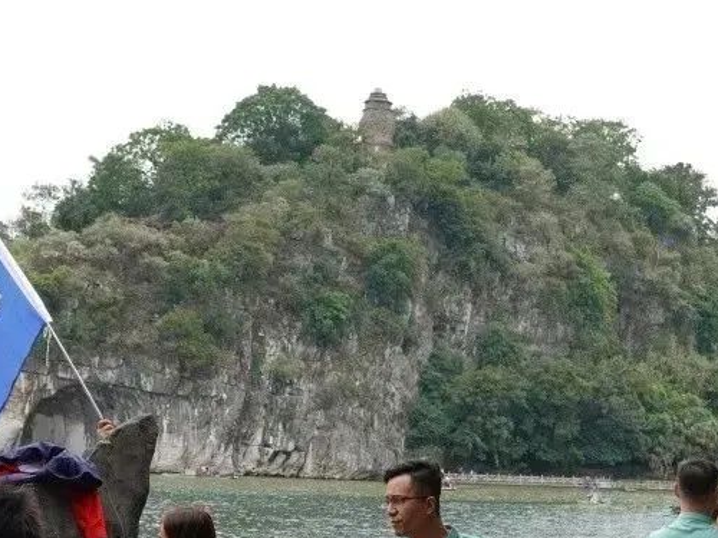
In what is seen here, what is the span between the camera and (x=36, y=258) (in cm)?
7955

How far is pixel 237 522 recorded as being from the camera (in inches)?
2210

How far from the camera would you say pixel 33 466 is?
3813 mm

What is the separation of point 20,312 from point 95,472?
1.02 meters

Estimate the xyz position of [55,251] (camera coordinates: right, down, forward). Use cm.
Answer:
(-1714, -94, 8049)

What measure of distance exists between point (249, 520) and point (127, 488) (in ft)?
180

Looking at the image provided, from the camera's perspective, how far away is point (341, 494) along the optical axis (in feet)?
257

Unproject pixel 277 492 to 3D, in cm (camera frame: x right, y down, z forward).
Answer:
(-445, 1228, 7691)

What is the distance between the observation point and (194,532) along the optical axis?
410 cm

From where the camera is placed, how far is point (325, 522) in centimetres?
5842

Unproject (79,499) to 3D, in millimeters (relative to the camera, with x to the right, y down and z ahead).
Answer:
(-772, 640, 3894)

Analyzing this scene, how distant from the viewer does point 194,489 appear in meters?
75.7

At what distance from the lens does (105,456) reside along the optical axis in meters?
4.17

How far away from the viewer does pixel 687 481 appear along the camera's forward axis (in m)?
5.29
